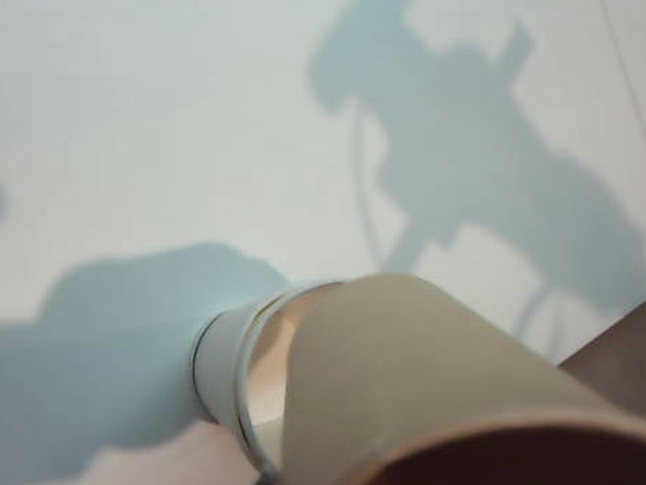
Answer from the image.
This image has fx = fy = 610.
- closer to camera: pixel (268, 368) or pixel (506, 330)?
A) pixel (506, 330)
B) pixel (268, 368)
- B)
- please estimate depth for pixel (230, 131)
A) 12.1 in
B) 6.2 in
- A)
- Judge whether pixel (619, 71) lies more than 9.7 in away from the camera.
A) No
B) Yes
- B)
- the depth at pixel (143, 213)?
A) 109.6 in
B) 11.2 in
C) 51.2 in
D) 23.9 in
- B)
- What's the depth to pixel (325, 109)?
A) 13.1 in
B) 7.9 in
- A)
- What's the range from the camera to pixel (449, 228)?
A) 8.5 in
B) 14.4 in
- B)
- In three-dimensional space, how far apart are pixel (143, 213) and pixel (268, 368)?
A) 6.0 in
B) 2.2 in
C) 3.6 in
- C)
